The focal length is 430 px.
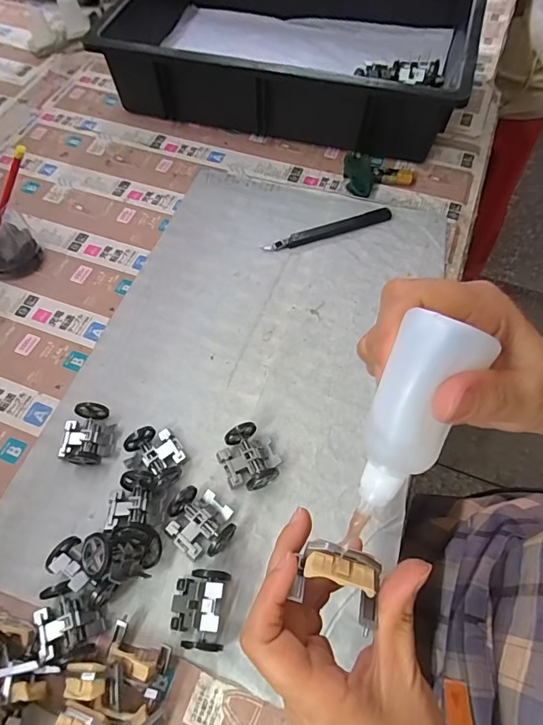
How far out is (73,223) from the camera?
49.3cm

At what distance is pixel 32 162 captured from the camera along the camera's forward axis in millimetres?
545

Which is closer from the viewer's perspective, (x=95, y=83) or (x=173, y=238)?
(x=173, y=238)

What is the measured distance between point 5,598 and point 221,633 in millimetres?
159

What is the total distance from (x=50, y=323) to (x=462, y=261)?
43.4 centimetres

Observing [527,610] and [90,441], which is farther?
[90,441]

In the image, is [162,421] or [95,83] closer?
[162,421]

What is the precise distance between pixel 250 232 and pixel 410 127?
0.707ft

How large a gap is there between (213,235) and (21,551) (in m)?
0.357

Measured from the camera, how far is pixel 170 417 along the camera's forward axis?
1.210 feet

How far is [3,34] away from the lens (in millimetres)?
693

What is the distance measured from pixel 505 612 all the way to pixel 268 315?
0.297 meters

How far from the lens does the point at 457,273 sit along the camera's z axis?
0.470 m

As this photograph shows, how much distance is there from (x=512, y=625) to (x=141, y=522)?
0.244 meters

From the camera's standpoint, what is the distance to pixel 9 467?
0.344m

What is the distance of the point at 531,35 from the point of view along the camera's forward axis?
0.906 meters

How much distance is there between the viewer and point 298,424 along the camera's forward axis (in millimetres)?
368

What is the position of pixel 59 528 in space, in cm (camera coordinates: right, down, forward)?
(-16.4, 12.8, 31.9)

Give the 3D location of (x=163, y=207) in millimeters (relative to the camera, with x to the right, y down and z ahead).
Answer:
(-128, -182, 508)

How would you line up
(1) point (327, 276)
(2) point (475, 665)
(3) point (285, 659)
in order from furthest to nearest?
1. (1) point (327, 276)
2. (2) point (475, 665)
3. (3) point (285, 659)

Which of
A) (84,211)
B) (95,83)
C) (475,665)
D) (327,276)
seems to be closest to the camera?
(475,665)

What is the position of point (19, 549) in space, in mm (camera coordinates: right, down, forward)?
(-191, 142, 310)

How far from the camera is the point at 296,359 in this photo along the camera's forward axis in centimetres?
40.1
